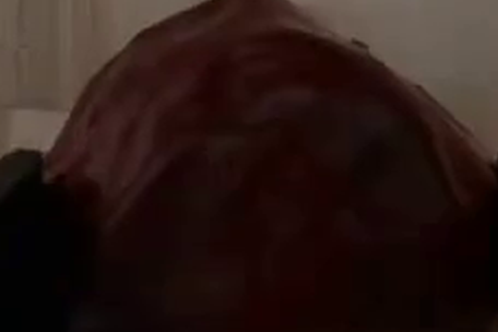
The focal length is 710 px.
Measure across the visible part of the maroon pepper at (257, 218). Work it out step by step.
Physical size ≈ 6.1 cm
Opposite edges: (62, 218), (496, 218)
Size in pixels = 496 - 62 = 434 px
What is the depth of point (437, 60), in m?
0.145
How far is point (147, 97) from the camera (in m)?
0.098
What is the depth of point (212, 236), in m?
0.090
